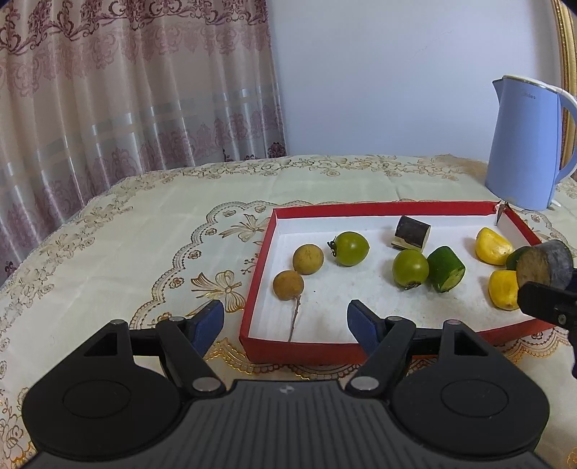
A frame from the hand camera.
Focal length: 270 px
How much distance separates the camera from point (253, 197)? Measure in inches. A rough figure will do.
17 inches.
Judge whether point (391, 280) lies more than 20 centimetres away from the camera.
Yes.
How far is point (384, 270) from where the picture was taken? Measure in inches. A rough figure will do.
10 inches.
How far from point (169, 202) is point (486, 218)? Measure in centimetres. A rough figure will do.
52 centimetres.
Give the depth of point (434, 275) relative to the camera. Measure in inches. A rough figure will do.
9 inches.
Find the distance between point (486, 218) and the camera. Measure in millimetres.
294 millimetres.
